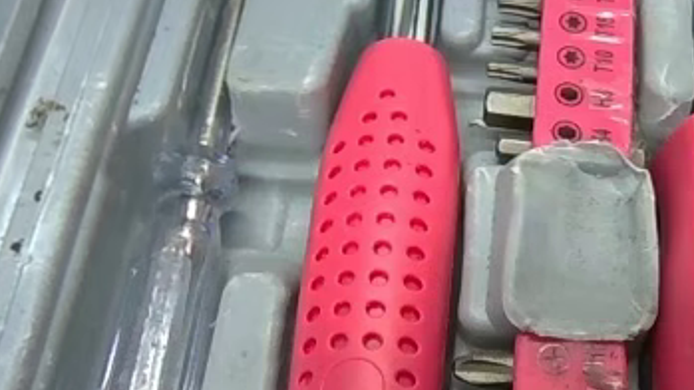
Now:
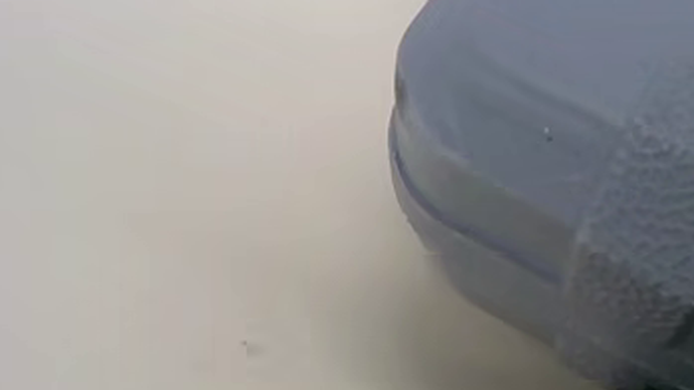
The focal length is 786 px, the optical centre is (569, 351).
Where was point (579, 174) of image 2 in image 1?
out of view
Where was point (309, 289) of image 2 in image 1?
out of view
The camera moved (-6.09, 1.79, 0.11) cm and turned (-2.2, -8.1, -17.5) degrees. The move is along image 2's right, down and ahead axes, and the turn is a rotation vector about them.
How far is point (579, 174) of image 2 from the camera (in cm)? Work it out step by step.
In image 1: out of view, so can't triangulate
Depth ≈ 6.4 cm
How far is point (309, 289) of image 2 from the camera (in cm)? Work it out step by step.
In image 1: out of view, so can't triangulate
Depth ≈ 10.5 cm
